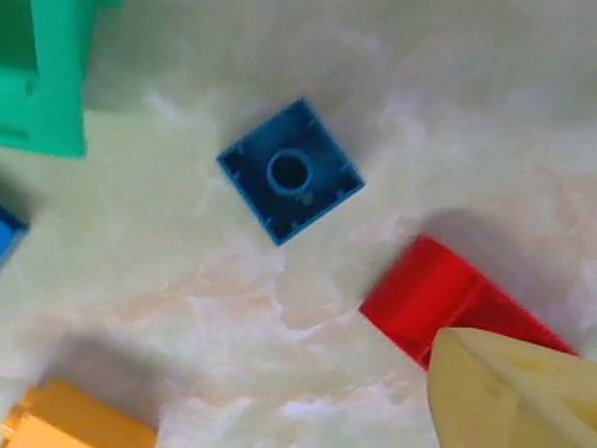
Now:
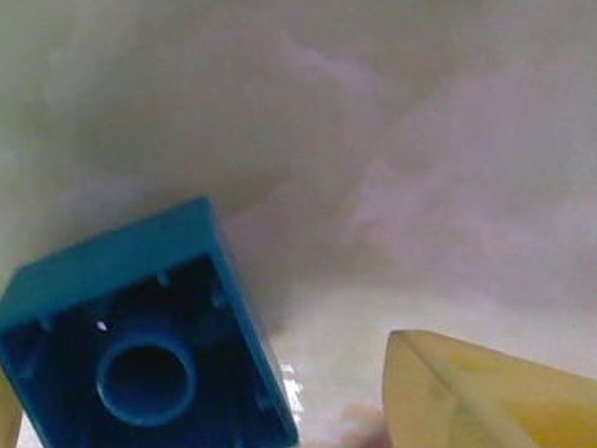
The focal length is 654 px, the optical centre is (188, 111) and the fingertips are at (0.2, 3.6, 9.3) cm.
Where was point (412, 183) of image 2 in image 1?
[411, 89]
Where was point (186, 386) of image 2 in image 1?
[308, 174]
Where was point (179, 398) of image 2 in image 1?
[305, 180]
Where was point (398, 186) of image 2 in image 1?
[405, 92]
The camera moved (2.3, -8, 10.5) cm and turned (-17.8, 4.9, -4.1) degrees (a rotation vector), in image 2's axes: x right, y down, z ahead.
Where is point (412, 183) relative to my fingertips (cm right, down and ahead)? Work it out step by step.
In image 1: (411, 89)
Lens distortion: small
With the camera's turn undone = (411, 89) rotated by (17.8, -4.9, 4.1) degrees = (369, -105)
Parallax in y = -105 - 183 = -288 px
Pixels from centre = -105 - 111 = -216 px
Depth = (focal length * move down - pixels from centre * move ahead) / parallax = (654 * (-8) - (-216) * 10.5) / (-288) = (-5232 - (-2268)) / (-288) = -2964 / (-288) = 10.3 cm
Right of the camera = (x - centre x) * depth / focal length = (412 - 188) * 10.3 / 654 = 3.5 cm
Down from the camera = (y - centre y) * depth / focal length = (183 - 111) * 10.3 / 654 = 1.1 cm
From the fingertips = (right, down, depth) - fingertips = (3.5, 1.1, 10.3) - (0.2, 3.6, 9.3) = (3.3, -2.5, 1.0) cm
Would the fingertips close on that exact spot? no
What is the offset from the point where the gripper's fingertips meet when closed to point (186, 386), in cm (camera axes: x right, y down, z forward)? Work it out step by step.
In image 1: (308, 174)
Lens distortion: small
With the camera's turn undone = (308, 174) rotated by (17.8, -4.9, 4.1) degrees = (255, -24)
Parallax in y = -24 - 386 = -410 px
Pixels from centre = -24 - 111 = -135 px
Depth = (focal length * move down - pixels from centre * move ahead) / parallax = (654 * (-8) - (-135) * 10.5) / (-410) = (-5232 - (-1417.5)) / (-410) = -3814.5 / (-410) = 9.3 cm
Right of the camera = (x - centre x) * depth / focal length = (186 - 188) * 9.3 / 654 = 0.0 cm
Down from the camera = (y - centre y) * depth / focal length = (386 - 111) * 9.3 / 654 = 3.9 cm
From the fingertips = (right, down, depth) - fingertips = (0.0, 3.9, 9.3) - (0.2, 3.6, 9.3) = (-0.2, 0.3, 0.0) cm
Would the fingertips close on that exact spot? yes
